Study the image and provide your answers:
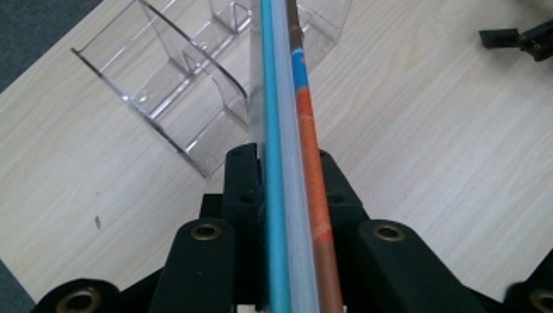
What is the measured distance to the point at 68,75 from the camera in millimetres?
454

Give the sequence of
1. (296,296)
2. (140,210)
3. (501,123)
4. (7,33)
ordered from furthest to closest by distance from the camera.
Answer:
(7,33) → (501,123) → (140,210) → (296,296)

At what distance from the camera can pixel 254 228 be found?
83 millimetres

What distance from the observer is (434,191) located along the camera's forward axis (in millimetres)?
433

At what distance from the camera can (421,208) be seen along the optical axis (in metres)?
0.428

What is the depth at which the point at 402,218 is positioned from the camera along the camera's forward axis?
0.425 metres

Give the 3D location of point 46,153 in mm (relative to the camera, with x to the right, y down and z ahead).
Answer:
(-284, -3, 431)

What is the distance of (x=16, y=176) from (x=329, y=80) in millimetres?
401

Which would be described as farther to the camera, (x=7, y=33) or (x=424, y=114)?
(x=7, y=33)

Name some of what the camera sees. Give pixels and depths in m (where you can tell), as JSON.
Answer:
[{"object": "clear organizer", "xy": [172, 80]}, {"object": "book", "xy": [290, 123], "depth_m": 0.083}]

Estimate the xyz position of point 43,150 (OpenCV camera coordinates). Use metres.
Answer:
(-0.289, -0.007, 0.431)

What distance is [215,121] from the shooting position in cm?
44.3

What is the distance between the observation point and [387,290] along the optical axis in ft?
0.205

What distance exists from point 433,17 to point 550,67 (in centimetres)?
14.7

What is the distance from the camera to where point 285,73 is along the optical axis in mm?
90

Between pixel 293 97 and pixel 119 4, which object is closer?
pixel 293 97

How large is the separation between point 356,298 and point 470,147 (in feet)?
1.390

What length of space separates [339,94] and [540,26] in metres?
0.217
